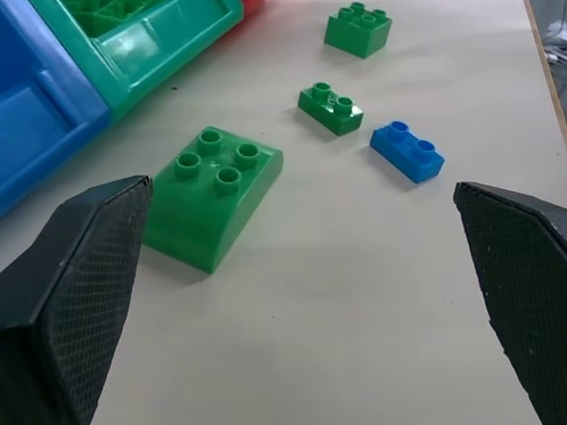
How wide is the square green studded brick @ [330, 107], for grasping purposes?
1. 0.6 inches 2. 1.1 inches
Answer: 1
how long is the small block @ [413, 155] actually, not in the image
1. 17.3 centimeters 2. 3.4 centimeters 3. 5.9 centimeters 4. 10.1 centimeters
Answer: 2
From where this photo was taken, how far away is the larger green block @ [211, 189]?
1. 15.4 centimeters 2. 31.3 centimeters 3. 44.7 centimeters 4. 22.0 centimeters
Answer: 1
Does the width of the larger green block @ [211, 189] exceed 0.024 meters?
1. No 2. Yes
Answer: 2
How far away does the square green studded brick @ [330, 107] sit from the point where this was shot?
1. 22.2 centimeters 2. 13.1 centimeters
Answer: 1
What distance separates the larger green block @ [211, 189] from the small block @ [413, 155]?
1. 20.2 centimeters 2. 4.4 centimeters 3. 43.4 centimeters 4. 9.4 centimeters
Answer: 4
